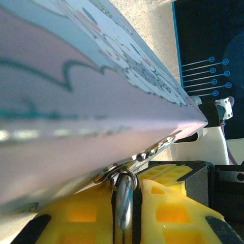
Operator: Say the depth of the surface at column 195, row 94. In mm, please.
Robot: Roughly 655 millimetres.
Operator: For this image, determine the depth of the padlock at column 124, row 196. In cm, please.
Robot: It's about 6.7 centimetres away.
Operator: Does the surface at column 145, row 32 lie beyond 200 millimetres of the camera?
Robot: Yes.
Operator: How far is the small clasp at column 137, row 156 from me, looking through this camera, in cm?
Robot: About 8.7 centimetres from the camera.
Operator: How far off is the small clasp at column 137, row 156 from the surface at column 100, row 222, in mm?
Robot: ~34 millimetres
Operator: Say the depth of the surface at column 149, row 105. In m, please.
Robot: Its depth is about 0.079 metres.
